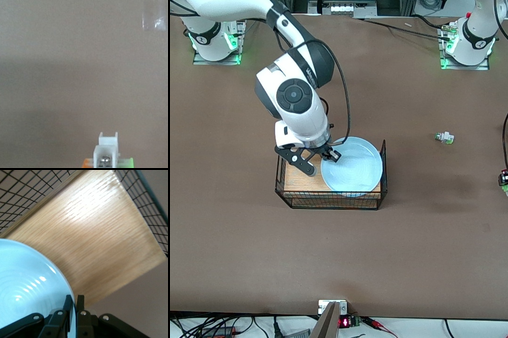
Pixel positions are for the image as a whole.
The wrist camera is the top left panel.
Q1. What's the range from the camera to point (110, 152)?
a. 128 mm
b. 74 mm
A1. a

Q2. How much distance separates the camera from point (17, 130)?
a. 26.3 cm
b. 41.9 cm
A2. a

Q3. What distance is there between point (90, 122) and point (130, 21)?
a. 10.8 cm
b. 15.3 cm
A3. a

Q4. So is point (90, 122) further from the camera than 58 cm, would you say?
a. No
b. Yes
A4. a

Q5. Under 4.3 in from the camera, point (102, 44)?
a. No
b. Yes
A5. a

